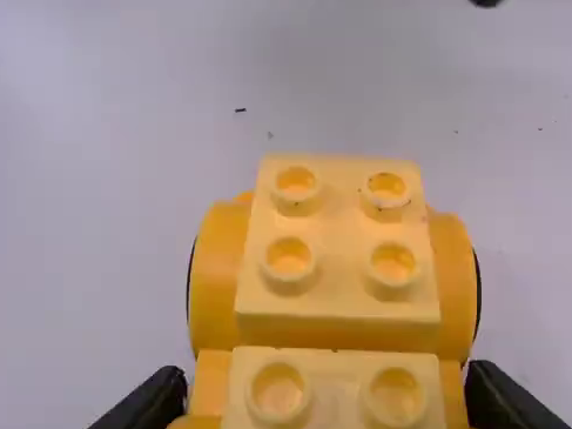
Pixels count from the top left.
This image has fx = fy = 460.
Along the gripper frame's vertical axis, how far is the car @ (340, 299) from where the gripper points?
=> up: 30 mm
